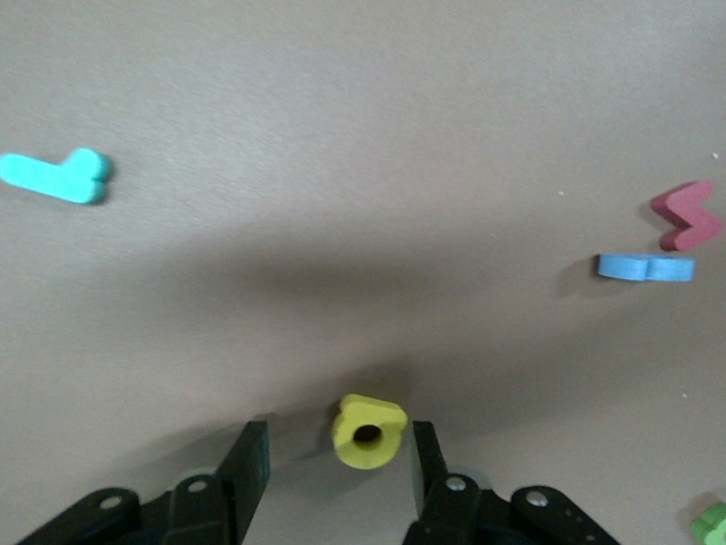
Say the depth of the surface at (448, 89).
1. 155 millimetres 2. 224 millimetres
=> 1.
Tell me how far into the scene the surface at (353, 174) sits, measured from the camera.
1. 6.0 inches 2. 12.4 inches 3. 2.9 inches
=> 1.
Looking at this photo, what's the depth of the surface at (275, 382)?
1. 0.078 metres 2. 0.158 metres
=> 2.
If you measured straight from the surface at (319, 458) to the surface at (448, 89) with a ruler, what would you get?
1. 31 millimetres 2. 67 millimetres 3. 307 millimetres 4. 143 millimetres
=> 4.
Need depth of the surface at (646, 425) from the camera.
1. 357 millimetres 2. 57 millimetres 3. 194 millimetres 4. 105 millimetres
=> 3.
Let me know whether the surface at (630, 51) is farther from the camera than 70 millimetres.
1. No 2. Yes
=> 2.
